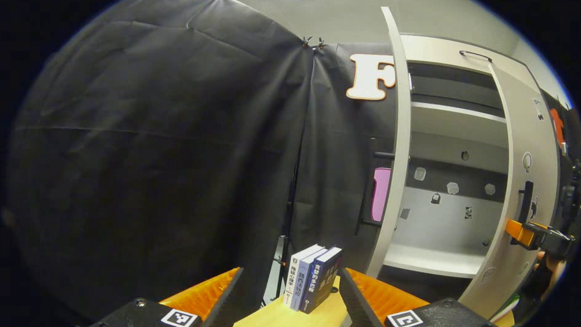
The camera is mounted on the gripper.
Tell which is farther away: the point at 248,231 or the point at 392,187.
=> the point at 248,231
Can you tell if the point at 323,89 is closer to the camera than the point at 416,68?
=> no
Pick the nearer of the point at 148,91 and the point at 445,226.
=> the point at 148,91
Give me the depth of the point at 160,288. Report lengths in mm.
=> 385 millimeters
